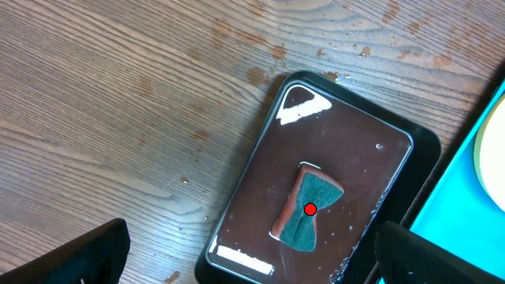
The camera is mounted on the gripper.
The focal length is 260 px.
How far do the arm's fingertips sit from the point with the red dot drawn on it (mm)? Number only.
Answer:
212
